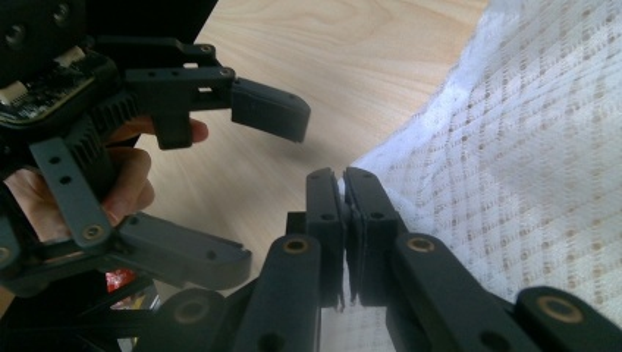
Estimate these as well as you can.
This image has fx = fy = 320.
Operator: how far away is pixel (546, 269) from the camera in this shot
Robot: 11.1cm
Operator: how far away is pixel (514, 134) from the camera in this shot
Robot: 12.8cm
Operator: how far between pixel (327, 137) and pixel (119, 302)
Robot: 149.3cm
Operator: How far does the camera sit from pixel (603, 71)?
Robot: 11.2cm
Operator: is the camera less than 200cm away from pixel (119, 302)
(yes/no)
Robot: Yes
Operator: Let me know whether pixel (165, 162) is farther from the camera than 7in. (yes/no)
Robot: Yes
